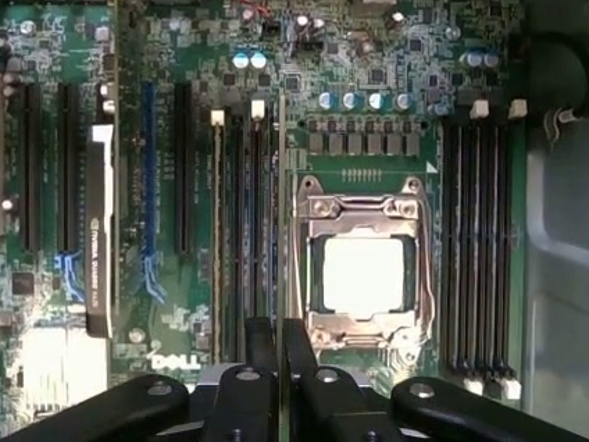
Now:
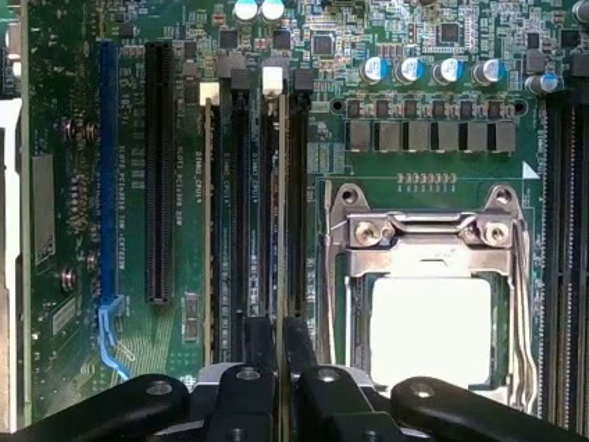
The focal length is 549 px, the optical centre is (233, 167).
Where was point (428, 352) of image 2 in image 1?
[361, 287]
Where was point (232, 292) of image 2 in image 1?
[232, 249]
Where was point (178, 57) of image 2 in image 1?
[196, 91]
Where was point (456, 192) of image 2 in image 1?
[381, 181]
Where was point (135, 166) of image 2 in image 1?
[167, 164]
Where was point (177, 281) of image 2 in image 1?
[195, 241]
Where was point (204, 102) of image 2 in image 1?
[214, 123]
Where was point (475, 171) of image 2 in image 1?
[394, 168]
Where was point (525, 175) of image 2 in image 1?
[428, 170]
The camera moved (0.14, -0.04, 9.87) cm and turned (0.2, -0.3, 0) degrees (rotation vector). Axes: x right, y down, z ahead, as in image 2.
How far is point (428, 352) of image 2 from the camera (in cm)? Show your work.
In image 1: (361, 287)
Lens distortion: small
With the camera's turn undone = (361, 287) rotated by (-0.2, 0.3, 0) degrees = (364, 289)
Shift in x = 364 - 428 = -64 px
Pixels from centre = 364 - 233 = 131 px
Depth = (focal length × move right - pixels from centre × move ahead) / shift = (549 × 0.14 - 131 × 9.87) / (-64) = (76.86 - 1292.97) / (-64) = -1216.11 / (-64) = 19.0 cm
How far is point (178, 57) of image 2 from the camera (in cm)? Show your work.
In image 1: (196, 91)
Lens distortion: small
With the camera's turn undone = (196, 91) rotated by (-0.2, 0.3, 0) degrees = (199, 93)
Shift in y = 93 - 57 = 36 px
Pixels from centre = 93 - 167 = -74 px
Depth = (focal length × move down - pixels from centre × move ahead) / shift = (549 × (-0.04) - (-74) × 9.87) / 36 = (-21.96 - (-730.38)) / 36 = 708.42 / 36 = 19.7 cm
